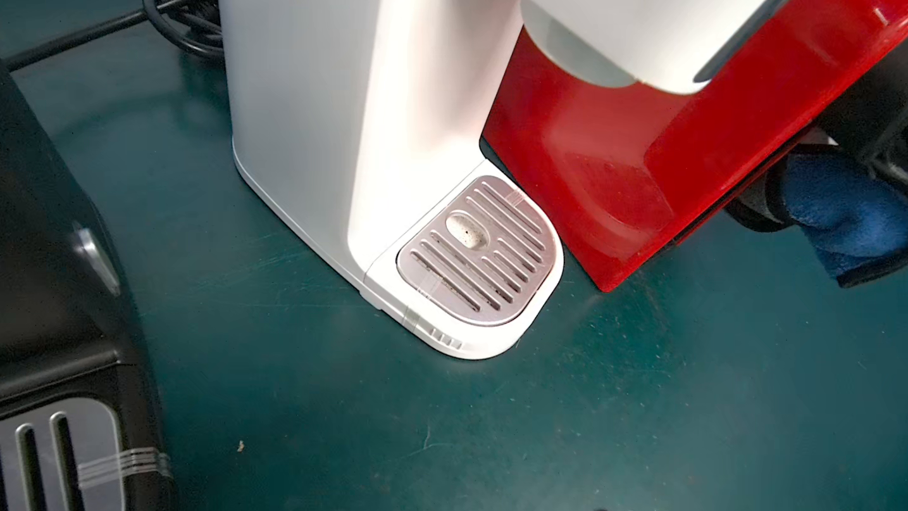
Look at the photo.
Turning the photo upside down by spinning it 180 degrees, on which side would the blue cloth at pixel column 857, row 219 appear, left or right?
left
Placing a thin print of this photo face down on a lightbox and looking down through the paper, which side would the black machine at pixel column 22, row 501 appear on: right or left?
right
